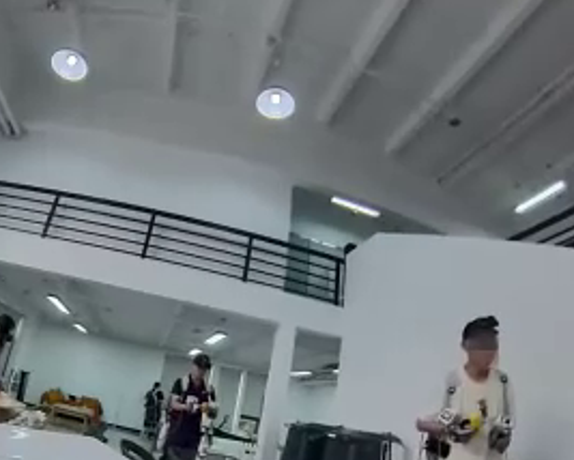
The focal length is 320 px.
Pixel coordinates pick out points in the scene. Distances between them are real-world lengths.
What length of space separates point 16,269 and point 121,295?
1.60 m

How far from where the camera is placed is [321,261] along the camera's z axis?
5.00m

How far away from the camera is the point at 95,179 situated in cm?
402.0

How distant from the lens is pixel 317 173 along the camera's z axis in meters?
5.34

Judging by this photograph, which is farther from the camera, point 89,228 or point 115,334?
point 115,334

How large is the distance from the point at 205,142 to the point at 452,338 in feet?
13.13

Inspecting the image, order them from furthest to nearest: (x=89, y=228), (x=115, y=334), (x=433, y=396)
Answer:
(x=115, y=334) > (x=89, y=228) > (x=433, y=396)

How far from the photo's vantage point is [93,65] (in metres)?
4.24

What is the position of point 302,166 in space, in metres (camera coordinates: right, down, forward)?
(0.243, -0.972, 5.280)

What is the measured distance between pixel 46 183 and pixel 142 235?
1.61 m

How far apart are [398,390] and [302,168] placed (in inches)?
133.76

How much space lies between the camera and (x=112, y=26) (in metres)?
3.81

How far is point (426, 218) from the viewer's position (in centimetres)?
580.1

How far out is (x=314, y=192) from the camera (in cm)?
541.1

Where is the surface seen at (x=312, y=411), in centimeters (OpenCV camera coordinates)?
(56.0, 284.9, 483.7)

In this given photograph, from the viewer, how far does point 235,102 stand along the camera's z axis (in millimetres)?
5145

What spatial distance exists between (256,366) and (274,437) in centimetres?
155.0

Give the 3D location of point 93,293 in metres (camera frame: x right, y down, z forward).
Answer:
(-2.601, 0.789, 3.837)

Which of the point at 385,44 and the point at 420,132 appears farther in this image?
the point at 420,132

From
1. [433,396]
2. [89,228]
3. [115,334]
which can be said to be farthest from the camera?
[115,334]

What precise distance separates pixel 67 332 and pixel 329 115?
5.52 meters

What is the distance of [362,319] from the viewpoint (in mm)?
4206

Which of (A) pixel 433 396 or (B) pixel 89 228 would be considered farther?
(B) pixel 89 228
